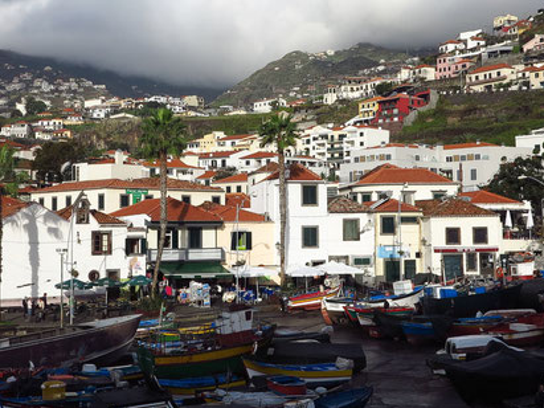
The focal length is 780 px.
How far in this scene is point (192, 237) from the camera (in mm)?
61157

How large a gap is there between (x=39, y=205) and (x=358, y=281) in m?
25.8

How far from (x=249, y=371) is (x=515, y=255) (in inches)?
1551

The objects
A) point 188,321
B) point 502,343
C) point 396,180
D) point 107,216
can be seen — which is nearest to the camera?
point 502,343

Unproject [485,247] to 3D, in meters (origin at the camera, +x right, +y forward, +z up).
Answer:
(17.27, 64.24, -3.44)

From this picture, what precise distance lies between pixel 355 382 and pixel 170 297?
910 inches

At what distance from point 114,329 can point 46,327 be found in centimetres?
530

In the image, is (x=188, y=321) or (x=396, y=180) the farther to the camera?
(x=396, y=180)

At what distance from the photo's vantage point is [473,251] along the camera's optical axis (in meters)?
64.4

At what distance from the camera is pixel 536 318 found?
40.2m

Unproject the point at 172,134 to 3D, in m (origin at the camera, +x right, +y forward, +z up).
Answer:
(-7.14, 55.29, 4.99)

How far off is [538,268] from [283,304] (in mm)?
21682

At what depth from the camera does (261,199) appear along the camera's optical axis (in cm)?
6728

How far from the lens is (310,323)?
162ft

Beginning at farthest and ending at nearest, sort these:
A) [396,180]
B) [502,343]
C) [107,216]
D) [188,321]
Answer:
[396,180]
[107,216]
[188,321]
[502,343]

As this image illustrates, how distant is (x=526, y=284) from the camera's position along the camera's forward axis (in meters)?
51.8

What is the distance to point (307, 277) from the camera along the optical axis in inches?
2438

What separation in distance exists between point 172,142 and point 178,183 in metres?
16.2

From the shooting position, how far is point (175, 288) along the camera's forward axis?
5996 centimetres

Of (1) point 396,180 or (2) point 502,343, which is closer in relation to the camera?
(2) point 502,343

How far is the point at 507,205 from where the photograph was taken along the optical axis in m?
71.7

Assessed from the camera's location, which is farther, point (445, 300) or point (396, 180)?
point (396, 180)

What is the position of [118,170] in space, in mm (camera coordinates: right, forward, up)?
(-15545, 77868, 3408)
